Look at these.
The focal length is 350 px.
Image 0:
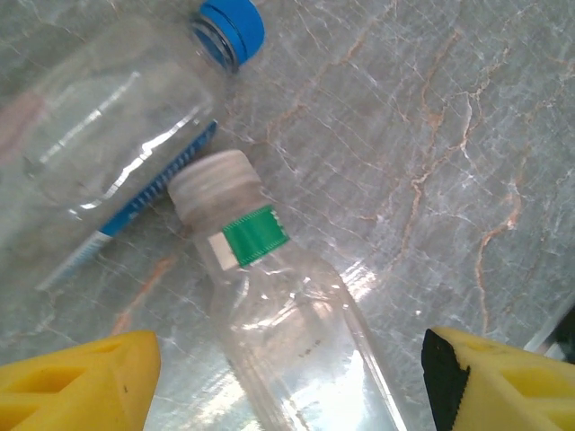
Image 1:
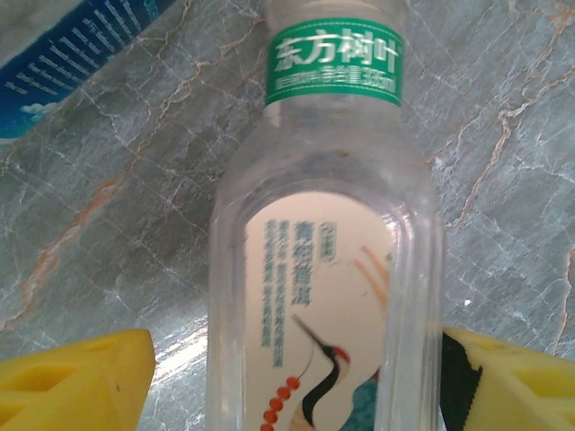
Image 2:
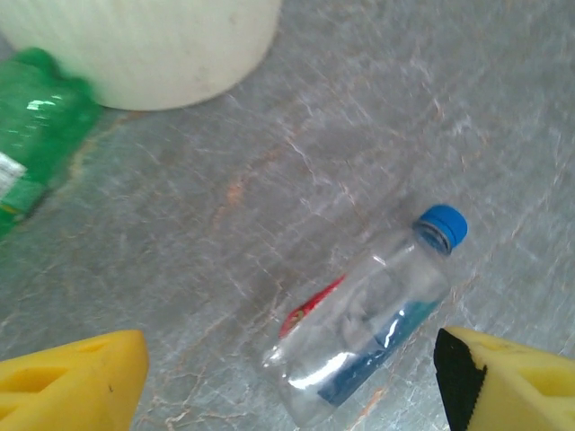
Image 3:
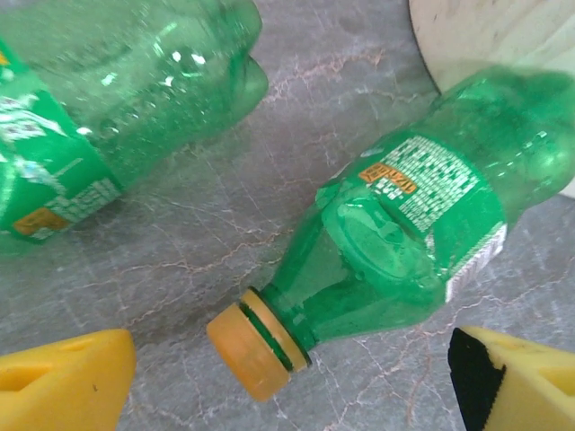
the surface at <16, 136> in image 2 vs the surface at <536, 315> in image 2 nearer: the surface at <16, 136> in image 2
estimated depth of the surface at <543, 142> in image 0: 26.0 cm
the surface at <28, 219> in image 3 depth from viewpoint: 9.7 cm
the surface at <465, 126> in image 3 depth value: 12.3 cm
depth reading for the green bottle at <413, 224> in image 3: 10.2 cm
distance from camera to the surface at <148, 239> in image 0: 17.5 cm
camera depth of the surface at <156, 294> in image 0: 17.4 cm
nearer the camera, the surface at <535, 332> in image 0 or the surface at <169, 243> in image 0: the surface at <169, 243> in image 0
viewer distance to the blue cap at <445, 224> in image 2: 22.8 cm
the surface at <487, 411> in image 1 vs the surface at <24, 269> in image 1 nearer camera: the surface at <487, 411> in image 1
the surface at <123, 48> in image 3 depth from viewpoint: 10.4 cm
